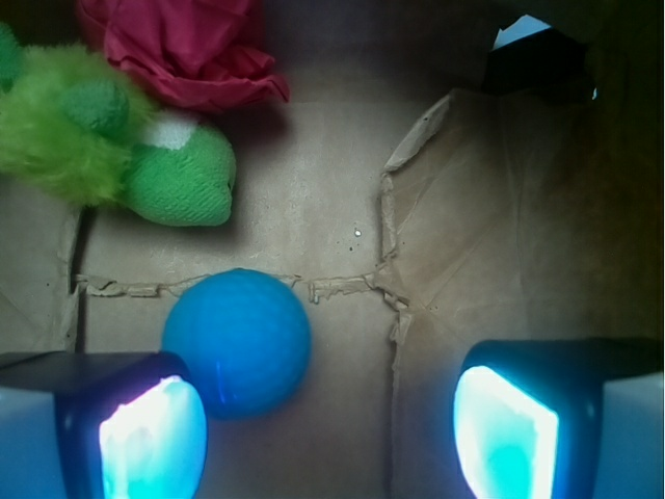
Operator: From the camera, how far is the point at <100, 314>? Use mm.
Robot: 108
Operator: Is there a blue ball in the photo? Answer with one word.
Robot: Yes
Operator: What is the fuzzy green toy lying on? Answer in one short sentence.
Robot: It is lying on a torn brown surface that looks like cardboard.
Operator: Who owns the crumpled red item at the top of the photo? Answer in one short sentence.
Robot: The photo can't show who owns the crumpled red item.
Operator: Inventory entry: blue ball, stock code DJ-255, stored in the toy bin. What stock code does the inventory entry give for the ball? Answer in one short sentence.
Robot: The stock code is DJ-255.
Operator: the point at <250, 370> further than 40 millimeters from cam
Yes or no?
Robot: yes
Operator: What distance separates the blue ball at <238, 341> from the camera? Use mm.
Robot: 85
